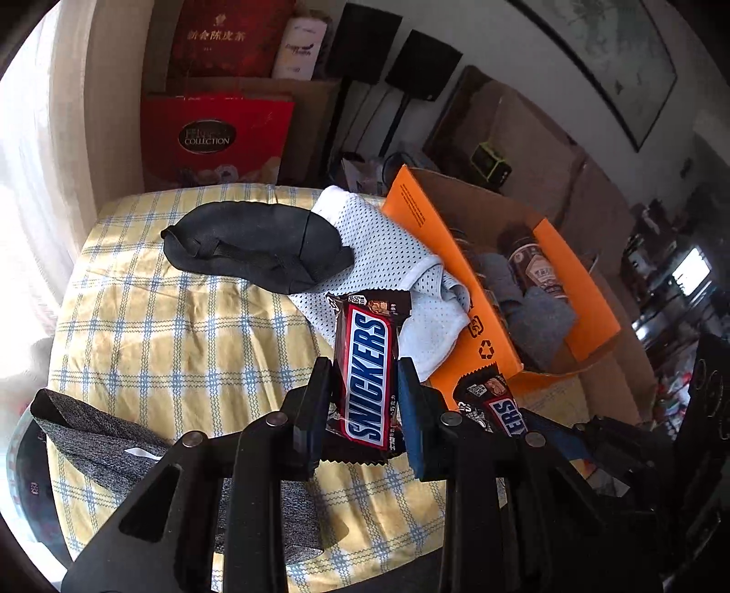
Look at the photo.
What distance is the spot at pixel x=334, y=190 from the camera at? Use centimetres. 26.4 centimetres
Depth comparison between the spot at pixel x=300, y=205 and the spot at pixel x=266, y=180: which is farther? The spot at pixel x=266, y=180
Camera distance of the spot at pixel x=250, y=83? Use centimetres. 41.6 centimetres
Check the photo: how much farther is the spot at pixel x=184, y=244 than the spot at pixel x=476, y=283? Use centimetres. 4.0 centimetres
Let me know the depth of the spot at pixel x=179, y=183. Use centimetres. 46.2 centimetres
